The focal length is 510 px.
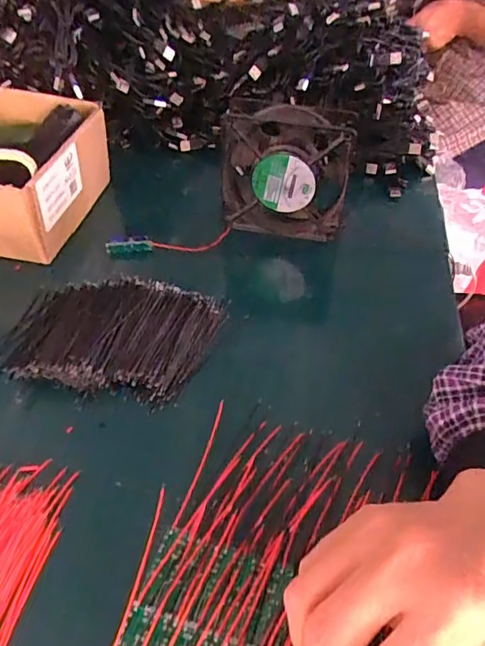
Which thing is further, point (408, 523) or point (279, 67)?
point (279, 67)

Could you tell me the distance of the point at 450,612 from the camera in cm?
17.9

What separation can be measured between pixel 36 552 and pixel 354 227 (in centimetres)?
38.5

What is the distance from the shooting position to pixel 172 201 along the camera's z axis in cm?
69.5

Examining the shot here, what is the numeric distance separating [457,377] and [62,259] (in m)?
0.381

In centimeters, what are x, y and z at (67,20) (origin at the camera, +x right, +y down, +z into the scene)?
(-18.1, -31.6, 53.2)

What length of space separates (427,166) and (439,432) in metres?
0.404

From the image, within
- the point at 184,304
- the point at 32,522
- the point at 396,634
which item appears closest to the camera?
the point at 396,634

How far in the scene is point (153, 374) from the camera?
0.374m

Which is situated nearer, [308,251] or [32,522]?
[32,522]

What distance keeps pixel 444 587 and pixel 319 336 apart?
1.052 feet

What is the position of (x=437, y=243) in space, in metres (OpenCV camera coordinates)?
(0.201, -0.083, 0.509)

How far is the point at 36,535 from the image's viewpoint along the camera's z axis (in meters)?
0.299

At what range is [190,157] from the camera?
0.624 meters

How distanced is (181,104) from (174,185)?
0.102 m

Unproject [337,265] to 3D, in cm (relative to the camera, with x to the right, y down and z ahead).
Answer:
(9.7, -5.9, 51.0)

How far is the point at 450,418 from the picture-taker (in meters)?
0.302

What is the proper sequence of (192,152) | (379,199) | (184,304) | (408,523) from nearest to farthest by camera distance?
(408,523) → (184,304) → (379,199) → (192,152)

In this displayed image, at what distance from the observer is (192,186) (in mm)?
665

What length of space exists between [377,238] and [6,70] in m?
0.457

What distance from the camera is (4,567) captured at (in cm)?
28.3

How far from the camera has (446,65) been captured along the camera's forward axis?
1.018m

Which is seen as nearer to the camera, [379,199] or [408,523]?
[408,523]
